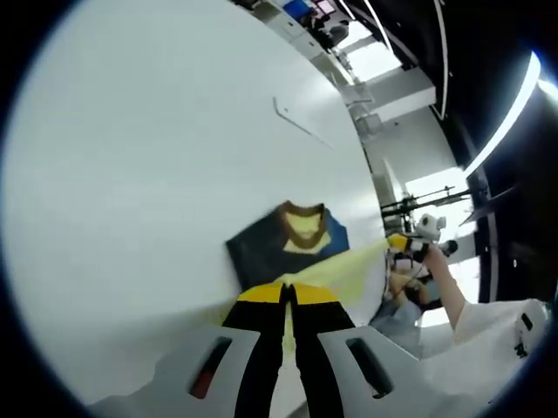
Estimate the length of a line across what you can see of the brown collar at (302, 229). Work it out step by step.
Real size ~ 6.9 cm
Opposite edges: (302, 207), (302, 248)
Size in the image = 248 - 207 = 41 px
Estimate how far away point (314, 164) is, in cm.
41.2
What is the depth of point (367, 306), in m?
0.47
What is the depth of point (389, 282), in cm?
73.7
